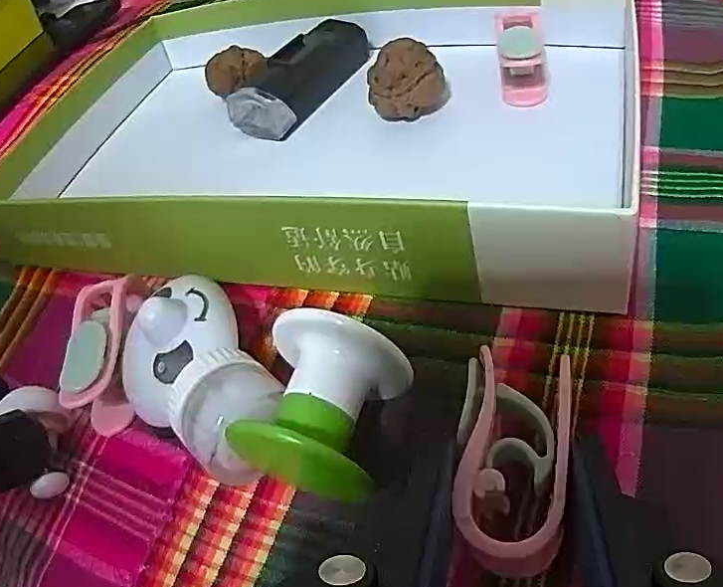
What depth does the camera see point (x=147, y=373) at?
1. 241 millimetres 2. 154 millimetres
2
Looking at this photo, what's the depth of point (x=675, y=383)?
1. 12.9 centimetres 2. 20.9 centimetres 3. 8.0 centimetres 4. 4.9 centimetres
1
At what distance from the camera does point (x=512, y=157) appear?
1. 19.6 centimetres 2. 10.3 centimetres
1
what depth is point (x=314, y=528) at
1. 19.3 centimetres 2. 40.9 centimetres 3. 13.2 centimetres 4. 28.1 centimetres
3
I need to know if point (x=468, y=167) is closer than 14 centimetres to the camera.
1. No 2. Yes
1
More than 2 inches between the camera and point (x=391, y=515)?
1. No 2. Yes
2
